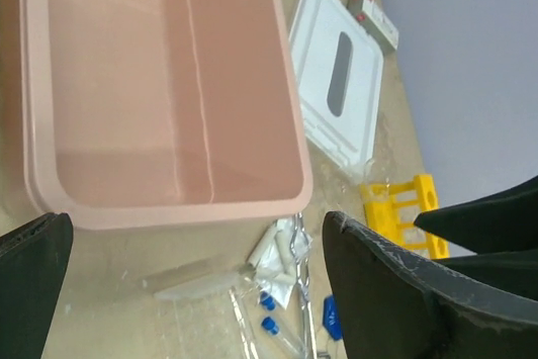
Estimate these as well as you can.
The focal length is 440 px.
**Question:** How far does the arm still need to advance before the fingertips are even with the pink bin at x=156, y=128?
**Answer:** 8.8 inches

**Question:** How far is the blue cap at x=269, y=324 from the end effector fingertips?
**Answer:** 13.9 inches

**Question:** For alignment with the pink bin, is a rightward move of the end effector required?
**Answer:** no

